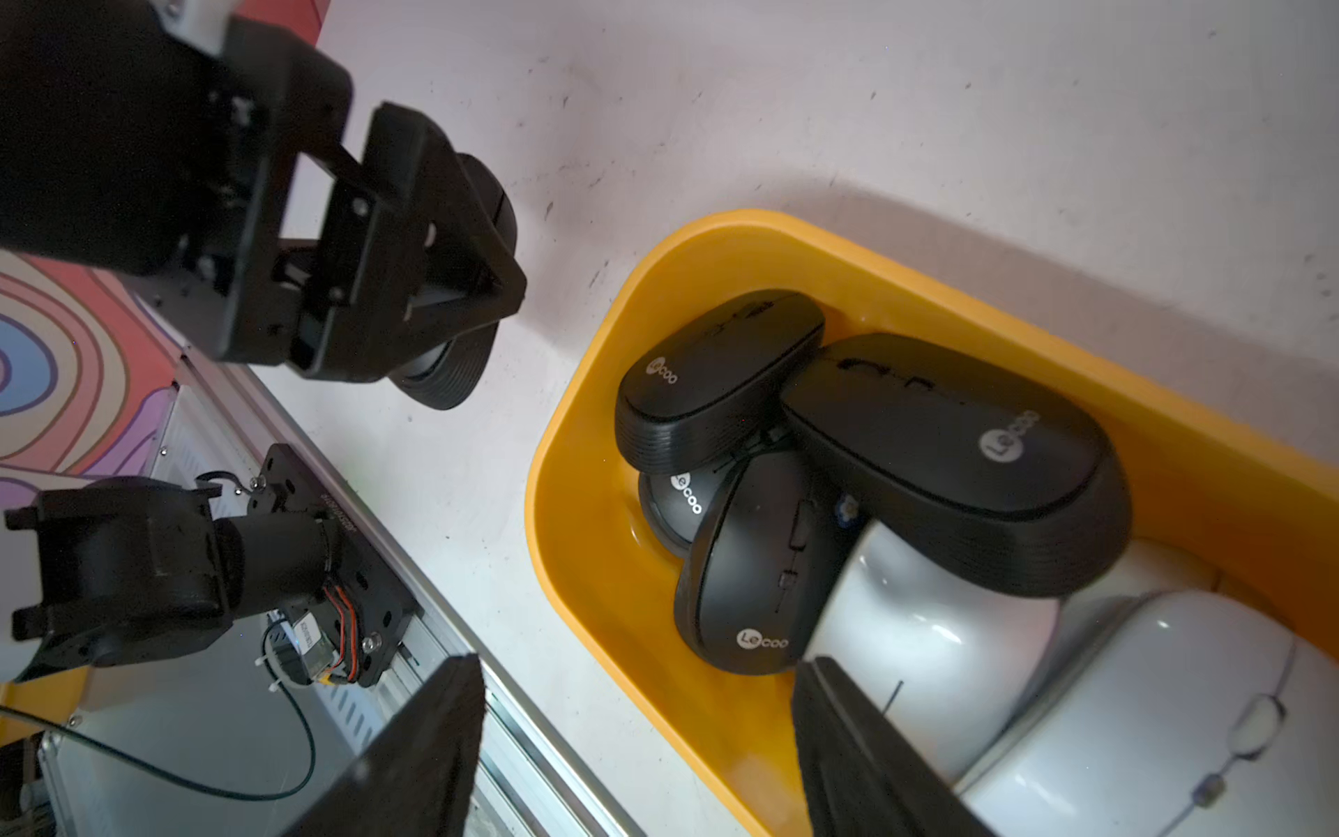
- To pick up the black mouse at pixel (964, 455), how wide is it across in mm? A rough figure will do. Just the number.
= 57
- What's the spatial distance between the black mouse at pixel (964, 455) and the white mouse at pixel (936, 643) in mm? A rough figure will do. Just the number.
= 59
